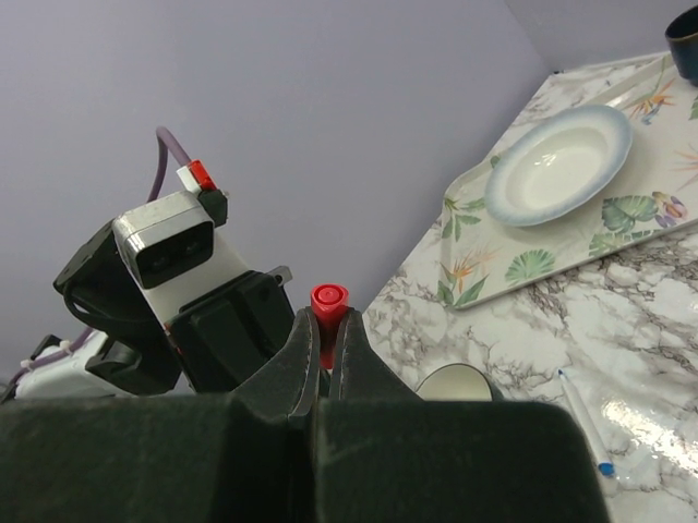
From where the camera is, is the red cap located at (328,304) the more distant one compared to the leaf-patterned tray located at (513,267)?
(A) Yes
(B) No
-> B
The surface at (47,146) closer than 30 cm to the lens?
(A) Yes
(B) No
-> B
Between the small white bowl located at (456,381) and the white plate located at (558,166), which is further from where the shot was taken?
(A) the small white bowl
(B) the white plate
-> B
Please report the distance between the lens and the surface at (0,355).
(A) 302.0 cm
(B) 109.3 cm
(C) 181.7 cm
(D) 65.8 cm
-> D
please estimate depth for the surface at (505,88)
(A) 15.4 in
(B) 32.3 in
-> B
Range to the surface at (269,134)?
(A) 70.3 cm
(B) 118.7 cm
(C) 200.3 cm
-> A
